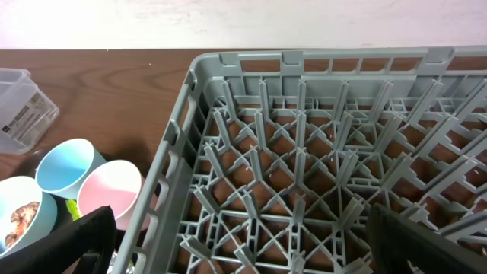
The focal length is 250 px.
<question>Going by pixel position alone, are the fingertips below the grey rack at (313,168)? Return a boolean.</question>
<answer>true</answer>
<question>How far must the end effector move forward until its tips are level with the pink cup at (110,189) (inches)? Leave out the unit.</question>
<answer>6.6</answer>
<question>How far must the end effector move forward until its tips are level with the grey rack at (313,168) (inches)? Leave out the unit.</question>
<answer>8.4</answer>
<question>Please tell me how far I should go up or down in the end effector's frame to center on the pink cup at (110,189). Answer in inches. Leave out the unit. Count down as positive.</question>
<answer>4.3</answer>
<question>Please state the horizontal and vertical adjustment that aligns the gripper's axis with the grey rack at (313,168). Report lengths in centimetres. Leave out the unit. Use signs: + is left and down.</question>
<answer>-9.7, 10.8</answer>
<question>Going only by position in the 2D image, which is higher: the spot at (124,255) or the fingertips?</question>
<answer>the fingertips</answer>
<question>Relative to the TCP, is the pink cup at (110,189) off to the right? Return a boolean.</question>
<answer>false</answer>
